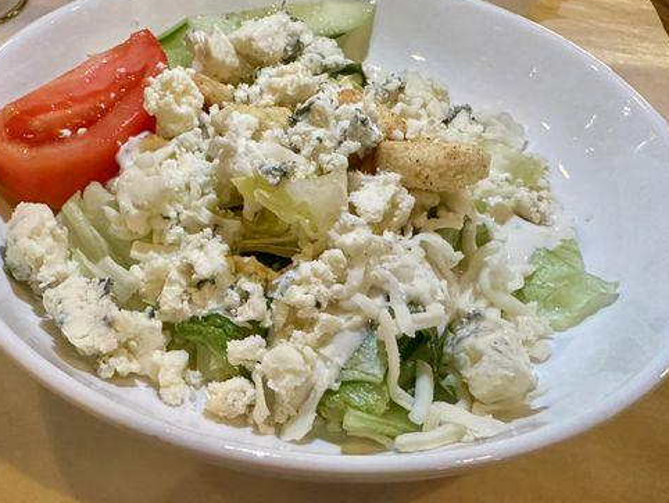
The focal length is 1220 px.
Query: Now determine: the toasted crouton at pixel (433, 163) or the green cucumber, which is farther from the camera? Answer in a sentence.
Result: When the toasted crouton at pixel (433, 163) and the green cucumber are compared by camera distance, the farther is the green cucumber.
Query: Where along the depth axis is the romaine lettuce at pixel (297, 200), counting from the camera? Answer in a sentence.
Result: The distance between the lens and the romaine lettuce at pixel (297, 200) is 33.1 centimetres.
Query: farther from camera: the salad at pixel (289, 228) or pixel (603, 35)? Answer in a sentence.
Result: Measured from the camera, the farther of the salad at pixel (289, 228) and pixel (603, 35) is pixel (603, 35).
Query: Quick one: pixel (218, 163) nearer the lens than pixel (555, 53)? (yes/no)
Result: Yes.
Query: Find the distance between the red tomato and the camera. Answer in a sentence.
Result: Seen from the camera, the red tomato lies at a depth of 36.4 centimetres.
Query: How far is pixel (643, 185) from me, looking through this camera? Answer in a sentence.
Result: The camera is separated from pixel (643, 185) by 37.8 centimetres.
